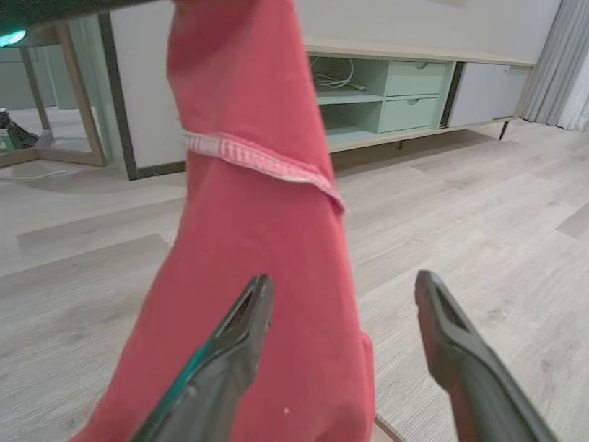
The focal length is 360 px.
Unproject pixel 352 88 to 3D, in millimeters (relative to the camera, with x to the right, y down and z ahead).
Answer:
(251, -567, 1533)

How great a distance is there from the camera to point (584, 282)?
3.433 ft

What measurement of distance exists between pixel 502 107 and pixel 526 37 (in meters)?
1.006

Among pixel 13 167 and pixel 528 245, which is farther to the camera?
pixel 13 167

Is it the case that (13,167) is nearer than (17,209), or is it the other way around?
(17,209)

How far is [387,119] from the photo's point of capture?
158.8cm

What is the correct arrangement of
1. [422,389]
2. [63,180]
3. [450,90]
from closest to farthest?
[422,389] < [63,180] < [450,90]

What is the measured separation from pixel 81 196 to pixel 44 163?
36.5cm

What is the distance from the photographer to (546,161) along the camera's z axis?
7.002 ft

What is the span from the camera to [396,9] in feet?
5.705

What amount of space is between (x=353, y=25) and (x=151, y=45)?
2.902 ft

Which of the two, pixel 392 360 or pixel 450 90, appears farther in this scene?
pixel 450 90

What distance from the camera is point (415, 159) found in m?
1.928

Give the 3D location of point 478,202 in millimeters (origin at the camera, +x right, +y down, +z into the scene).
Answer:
(812, -80, 1500)

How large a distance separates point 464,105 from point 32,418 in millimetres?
2082

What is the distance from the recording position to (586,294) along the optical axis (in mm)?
992

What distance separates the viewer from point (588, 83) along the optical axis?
2793mm

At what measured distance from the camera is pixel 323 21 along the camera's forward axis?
5.051 ft

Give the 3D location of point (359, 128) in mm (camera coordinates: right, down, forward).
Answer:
(297, -422, 1627)

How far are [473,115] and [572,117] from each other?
177.2cm

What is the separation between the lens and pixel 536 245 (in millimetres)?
1222

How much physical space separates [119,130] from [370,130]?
3.241ft

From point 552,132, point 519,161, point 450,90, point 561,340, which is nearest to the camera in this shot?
point 561,340
